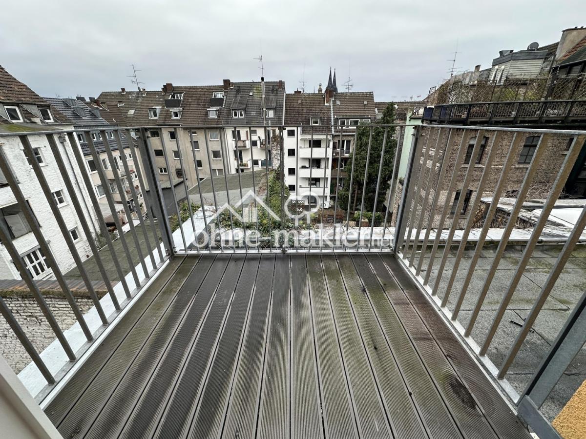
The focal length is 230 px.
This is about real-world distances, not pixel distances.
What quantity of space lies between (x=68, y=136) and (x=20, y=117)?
111 centimetres

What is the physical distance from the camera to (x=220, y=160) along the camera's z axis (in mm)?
16484

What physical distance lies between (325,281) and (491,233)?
2.24 meters

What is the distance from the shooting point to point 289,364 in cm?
132

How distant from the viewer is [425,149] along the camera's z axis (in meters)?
1.72

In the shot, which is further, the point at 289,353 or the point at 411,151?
the point at 411,151

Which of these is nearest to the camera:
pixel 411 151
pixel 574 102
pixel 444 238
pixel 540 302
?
pixel 540 302

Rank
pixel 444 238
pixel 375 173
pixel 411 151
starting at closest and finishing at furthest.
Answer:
1. pixel 411 151
2. pixel 444 238
3. pixel 375 173

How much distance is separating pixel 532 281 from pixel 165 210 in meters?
3.34

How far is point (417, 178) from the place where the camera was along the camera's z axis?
7.52ft

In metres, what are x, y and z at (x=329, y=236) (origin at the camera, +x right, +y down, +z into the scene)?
(0.39, 0.19, 2.51)

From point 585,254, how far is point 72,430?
4.31 metres

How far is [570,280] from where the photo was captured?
6.75 feet

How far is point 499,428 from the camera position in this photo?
104cm

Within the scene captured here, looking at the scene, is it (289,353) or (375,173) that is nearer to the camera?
(289,353)

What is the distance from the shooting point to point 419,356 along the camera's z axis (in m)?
1.36

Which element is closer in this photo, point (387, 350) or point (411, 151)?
point (387, 350)

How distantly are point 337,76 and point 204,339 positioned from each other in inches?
1468

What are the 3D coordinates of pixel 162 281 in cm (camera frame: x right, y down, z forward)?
(-110, 53, 196)

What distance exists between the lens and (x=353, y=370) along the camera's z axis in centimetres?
128

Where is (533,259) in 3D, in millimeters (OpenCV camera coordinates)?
(2422, 405, 2340)

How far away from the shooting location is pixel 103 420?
1067mm

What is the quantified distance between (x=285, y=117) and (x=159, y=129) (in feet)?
52.1
